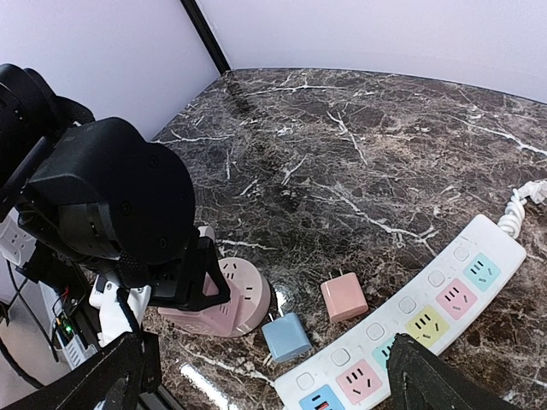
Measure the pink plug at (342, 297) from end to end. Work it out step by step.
Actual span ≈ 4.0 cm
Edges: (326, 303), (362, 291)
Apparent span = √((362 - 326)² + (303 - 291)²) = 38 px
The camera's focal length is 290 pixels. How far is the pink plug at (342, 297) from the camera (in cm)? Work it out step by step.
Distance = focal length × actual span / apparent span = 290 × 4.0 / 38 = 30.5 cm
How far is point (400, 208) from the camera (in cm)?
36.0
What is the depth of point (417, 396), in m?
0.07
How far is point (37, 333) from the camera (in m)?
0.46
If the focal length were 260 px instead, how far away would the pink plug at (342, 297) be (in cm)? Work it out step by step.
Distance = focal length × actual span / apparent span = 260 × 4.0 / 38 = 27.4 cm
